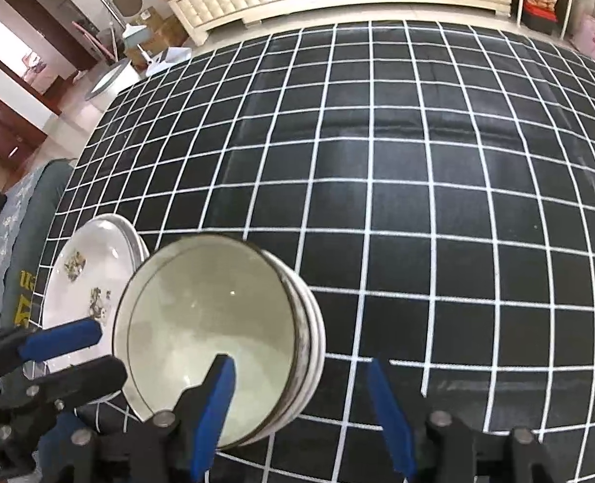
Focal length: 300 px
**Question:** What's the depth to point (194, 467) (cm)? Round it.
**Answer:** 6 centimetres.

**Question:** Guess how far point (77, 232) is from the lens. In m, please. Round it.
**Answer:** 0.26 metres.

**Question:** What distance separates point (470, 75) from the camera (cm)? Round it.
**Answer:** 26 centimetres.

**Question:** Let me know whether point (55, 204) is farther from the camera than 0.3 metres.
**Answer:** Yep.

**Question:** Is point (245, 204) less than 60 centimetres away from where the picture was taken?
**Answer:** Yep.

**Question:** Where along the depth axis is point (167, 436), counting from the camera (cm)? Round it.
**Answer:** 6 centimetres.

